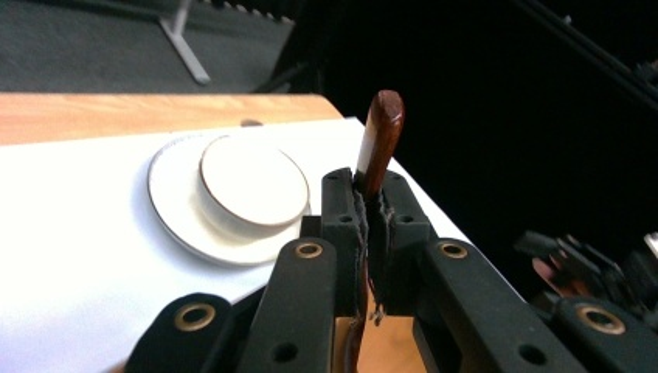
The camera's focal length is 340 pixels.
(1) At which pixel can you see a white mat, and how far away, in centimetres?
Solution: column 70, row 226, 29 cm
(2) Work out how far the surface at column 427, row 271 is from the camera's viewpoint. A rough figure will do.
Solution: 7 cm.
